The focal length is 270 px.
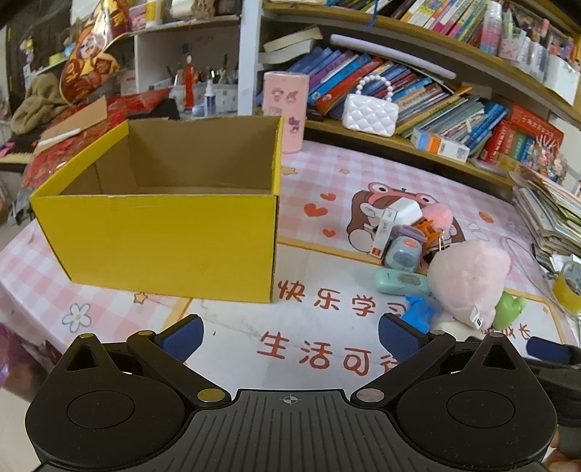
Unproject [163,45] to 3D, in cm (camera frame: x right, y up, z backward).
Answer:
(-43.2, 68.5, -63.7)

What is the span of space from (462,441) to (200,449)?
0.177 feet

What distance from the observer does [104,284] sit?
0.777ft

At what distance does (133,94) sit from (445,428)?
3.094ft

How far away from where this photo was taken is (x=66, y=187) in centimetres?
20.5

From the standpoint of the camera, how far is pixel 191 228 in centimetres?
19.7

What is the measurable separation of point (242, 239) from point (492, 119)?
27.54 inches

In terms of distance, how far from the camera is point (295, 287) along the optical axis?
27.1cm

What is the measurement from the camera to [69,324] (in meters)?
0.20

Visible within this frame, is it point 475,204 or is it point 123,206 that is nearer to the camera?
point 123,206

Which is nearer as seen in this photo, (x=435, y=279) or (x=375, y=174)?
(x=435, y=279)

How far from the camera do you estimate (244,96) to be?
55.7 centimetres

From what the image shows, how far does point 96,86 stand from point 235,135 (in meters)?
0.72

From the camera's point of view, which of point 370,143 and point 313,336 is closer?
point 313,336

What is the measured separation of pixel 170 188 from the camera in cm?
39.0

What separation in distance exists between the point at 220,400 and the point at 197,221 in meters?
0.16

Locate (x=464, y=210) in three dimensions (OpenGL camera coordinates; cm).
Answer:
(33.1, 7.5, -44.0)

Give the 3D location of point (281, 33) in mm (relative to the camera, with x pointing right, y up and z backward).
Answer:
(-27, 551, -528)

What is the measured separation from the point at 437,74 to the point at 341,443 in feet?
2.33

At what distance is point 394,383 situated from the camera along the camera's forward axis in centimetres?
6.4

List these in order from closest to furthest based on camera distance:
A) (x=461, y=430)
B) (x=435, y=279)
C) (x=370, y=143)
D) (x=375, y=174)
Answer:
(x=461, y=430) < (x=435, y=279) < (x=375, y=174) < (x=370, y=143)

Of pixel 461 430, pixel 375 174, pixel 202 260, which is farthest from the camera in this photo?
pixel 375 174

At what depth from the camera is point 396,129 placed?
573mm
